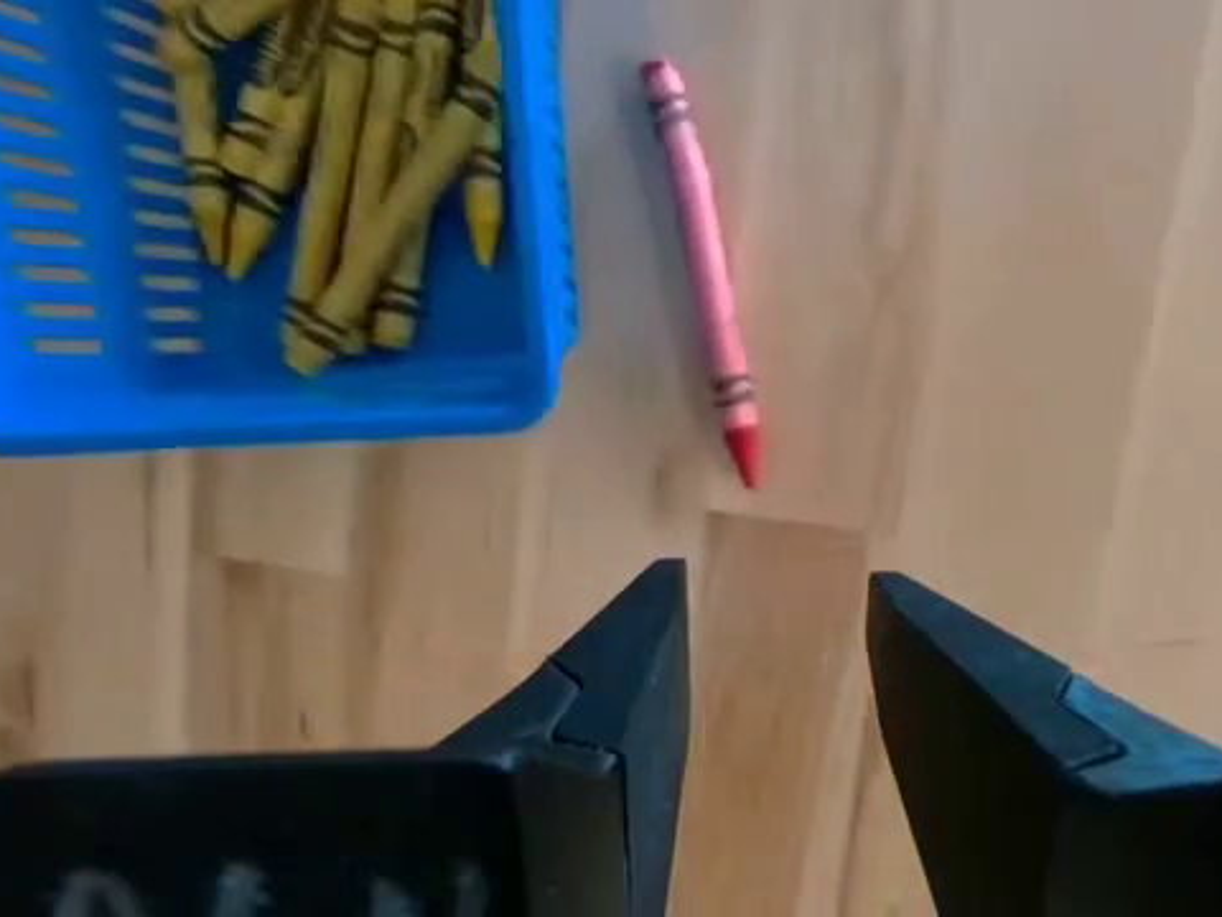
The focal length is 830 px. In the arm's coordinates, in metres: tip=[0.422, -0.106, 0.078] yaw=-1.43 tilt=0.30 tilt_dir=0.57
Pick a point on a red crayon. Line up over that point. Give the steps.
Red crayon: pixel (663, 80)
Going straight down, the gripper lands at: (813, 510)
Offset right in the image ~ -0.032 m
Offset up in the image ~ 0.093 m
Image right, in the arm's axes = (cos(yaw), sin(yaw)) = (cos(-1.43), sin(-1.43)) = (0.140, -0.990)
Image up, in the arm's axes = (-sin(yaw), cos(yaw)) = (0.990, 0.140)
Move = offset right * image right + offset up * image up = -0.032 * (0.140, -0.990) + 0.093 * (0.990, 0.140) = (0.088, 0.045) m
Goal = tip + move = (0.422, -0.106) + (0.088, 0.045) = (0.510, -0.061) m
Length of the move = sqrt(0.088**2 + 0.045**2) = 0.099 m
Lined up to begin with (within 0.02 m)? 0.099 >= 0.02, so no
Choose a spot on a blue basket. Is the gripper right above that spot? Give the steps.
Blue basket: pixel (113, 347)
Going straight down, the gripper lands at: (813, 510)
Offset right in the image ~ -0.145 m
Offset up in the image ~ 0.036 m
Image right, in the arm's axes = (cos(yaw), sin(yaw)) = (cos(-1.43), sin(-1.43)) = (0.140, -0.990)
Image up, in the arm's axes = (-sin(yaw), cos(yaw)) = (0.990, 0.140)
Move = offset right * image right + offset up * image up = -0.145 * (0.140, -0.990) + 0.036 * (0.990, 0.140) = (0.015, 0.149) m
Goal = tip + move = (0.422, -0.106) + (0.015, 0.149) = (0.437, 0.043) m
Length of the move = sqrt(0.015**2 + 0.149**2) = 0.150 m
Lined up (within 0.02 m)? 0.150 >= 0.02, so no
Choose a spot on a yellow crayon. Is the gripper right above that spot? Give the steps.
Yellow crayon: pixel (316, 340)
Going straight down, the gripper lands at: (813, 510)
Offset right in the image ~ -0.110 m
Offset up in the image ~ 0.039 m
Image right, in the arm's axes = (cos(yaw), sin(yaw)) = (cos(-1.43), sin(-1.43)) = (0.140, -0.990)
Image up, in the arm's axes = (-sin(yaw), cos(yaw)) = (0.990, 0.140)
Move = offset right * image right + offset up * image up = -0.110 * (0.140, -0.990) + 0.039 * (0.990, 0.140) = (0.023, 0.114) m
Goal = tip + move = (0.422, -0.106) + (0.023, 0.114) = (0.445, 0.008) m
Length of the move = sqrt(0.023**2 + 0.114**2) = 0.116 m
Lined up (within 0.02 m)? 0.116 >= 0.02, so no
